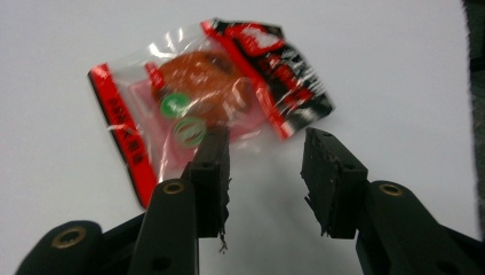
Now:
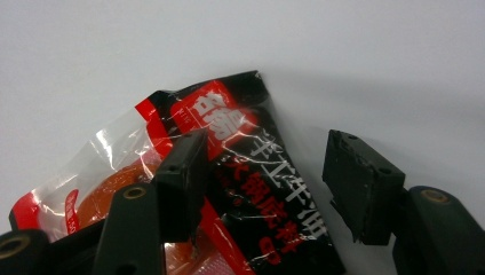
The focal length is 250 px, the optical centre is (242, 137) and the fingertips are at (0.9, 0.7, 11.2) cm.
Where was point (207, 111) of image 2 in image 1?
[250, 35]
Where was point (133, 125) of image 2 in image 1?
[195, 33]
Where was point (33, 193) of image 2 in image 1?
[108, 65]
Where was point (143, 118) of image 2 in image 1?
[203, 31]
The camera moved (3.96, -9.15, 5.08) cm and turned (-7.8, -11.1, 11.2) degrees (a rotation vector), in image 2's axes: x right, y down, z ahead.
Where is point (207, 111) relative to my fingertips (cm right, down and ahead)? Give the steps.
Same point in image 1: (250, 35)
Lens distortion: small
Without the rotation = (250, 35) rotated by (7.8, 11.1, -11.2) degrees = (276, -14)
Shift in y = -14 - 111 = -125 px
Pixels from centre = -14 - 137 = -151 px
Depth = (focal length × move down - pixels from centre × move ahead) / shift = (250 × (-9.15) - (-151) × 5.08) / (-125) = (-2287.5 - (-767.08)) / (-125) = -1520.42 / (-125) = 12.2 cm
Right of the camera = (x - centre x) × depth / focal length = (207 - 242) × 12.2 / 250 = -1.7 cm
Down from the camera = (y - centre y) × depth / focal length = (111 - 137) × 12.2 / 250 = -1.3 cm
From the fingertips = (right, down, depth) - fingertips = (-1.7, -1.3, 12.2) - (0.9, 0.7, 11.2) = (-2.6, -2.0, 1.0) cm
Would the fingertips close on that exact spot? no
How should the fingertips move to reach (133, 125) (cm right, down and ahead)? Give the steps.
Same point in image 1: (195, 33)
Lens distortion: small
Without the rotation = (195, 33) rotated by (7.8, 11.1, -11.2) degrees = (219, 1)
Shift in y = 1 - 125 = -124 px
Pixels from centre = 1 - 137 = -136 px
Depth = (focal length × move down - pixels from centre × move ahead) / shift = (250 × (-9.15) - (-136) × 5.08) / (-124) = (-2287.5 - (-690.88)) / (-124) = -1596.62 / (-124) = 12.9 cm
Right of the camera = (x - centre x) × depth / focal length = (133 - 242) × 12.9 / 250 = -5.6 cm
Down from the camera = (y - centre y) × depth / focal length = (125 - 137) × 12.9 / 250 = -0.6 cm
From the fingertips = (right, down, depth) - fingertips = (-5.6, -0.6, 12.9) - (0.9, 0.7, 11.2) = (-6.5, -1.3, 1.7) cm
Would the fingertips close on that exact spot? no
